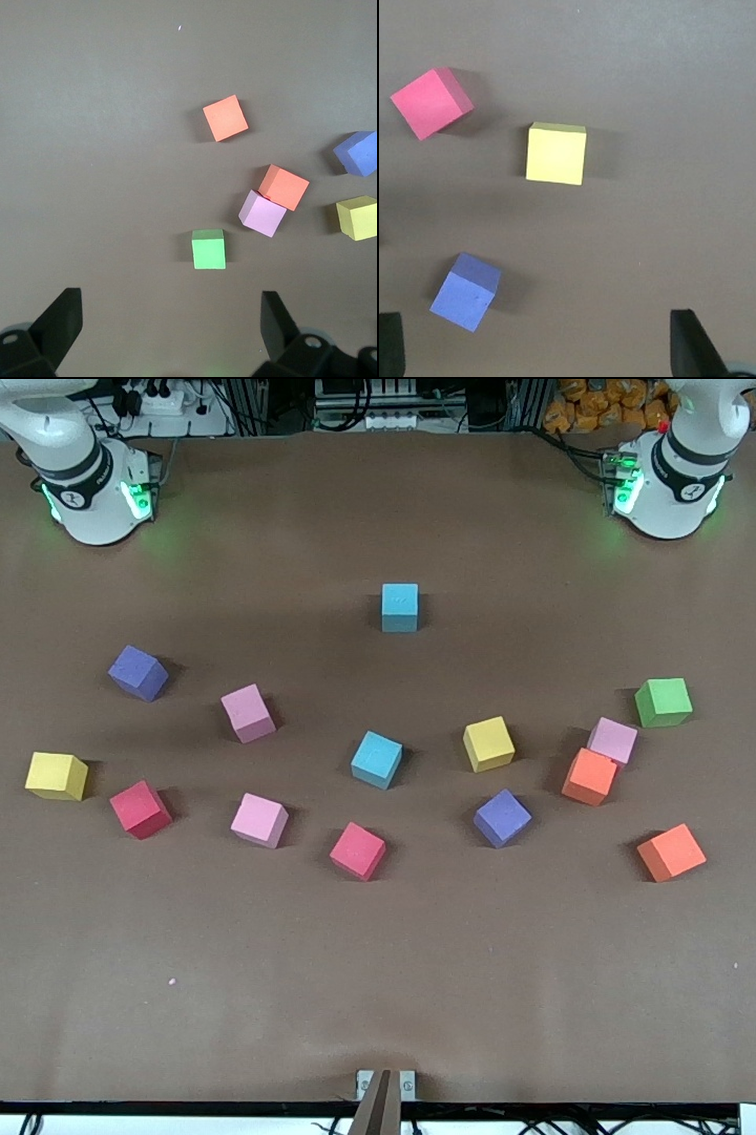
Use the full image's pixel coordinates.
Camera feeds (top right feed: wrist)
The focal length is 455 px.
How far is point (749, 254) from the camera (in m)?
0.58
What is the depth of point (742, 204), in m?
0.57
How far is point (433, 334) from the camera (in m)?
0.61
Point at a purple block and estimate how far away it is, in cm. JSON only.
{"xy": [467, 292], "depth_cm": 53.7}
